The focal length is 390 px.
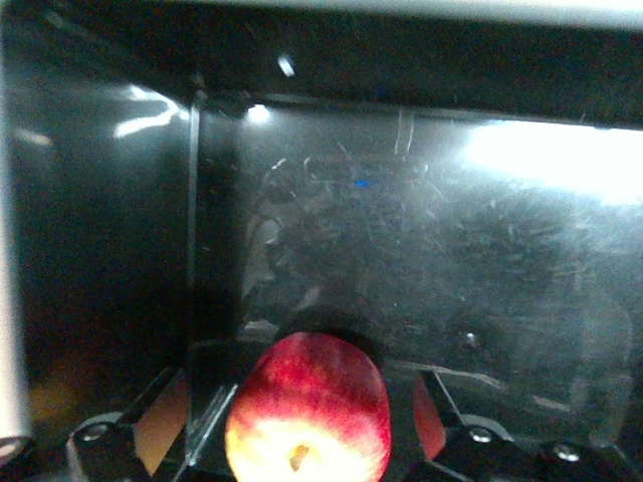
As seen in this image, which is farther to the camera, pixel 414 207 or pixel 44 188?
pixel 414 207

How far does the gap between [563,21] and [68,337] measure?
17.4 cm

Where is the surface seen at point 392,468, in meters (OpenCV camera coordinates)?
(0.039, 0.128, 0.221)

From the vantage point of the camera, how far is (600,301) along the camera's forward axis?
0.184 meters

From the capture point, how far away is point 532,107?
16.0 centimetres

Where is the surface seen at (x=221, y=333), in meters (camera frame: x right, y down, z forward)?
(-0.057, 0.049, 0.215)

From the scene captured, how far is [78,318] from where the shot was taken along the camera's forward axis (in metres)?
0.139

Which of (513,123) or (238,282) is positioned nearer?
(513,123)

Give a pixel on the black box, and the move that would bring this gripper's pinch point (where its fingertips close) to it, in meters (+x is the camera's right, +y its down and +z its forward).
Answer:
(402, 252), offset (0.049, -0.059, 0.029)

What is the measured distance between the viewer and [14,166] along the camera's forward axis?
107 millimetres

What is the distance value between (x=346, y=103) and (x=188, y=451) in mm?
220

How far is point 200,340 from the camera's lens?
218mm

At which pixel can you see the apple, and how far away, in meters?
(309, 407), 0.154 meters

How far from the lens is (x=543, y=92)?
0.461ft

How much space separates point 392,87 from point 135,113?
0.101 m

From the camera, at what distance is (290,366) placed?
0.168 meters

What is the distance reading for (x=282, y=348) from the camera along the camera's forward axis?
181 millimetres

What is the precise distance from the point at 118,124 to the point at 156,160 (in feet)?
0.091

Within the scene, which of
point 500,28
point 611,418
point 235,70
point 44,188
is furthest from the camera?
point 611,418
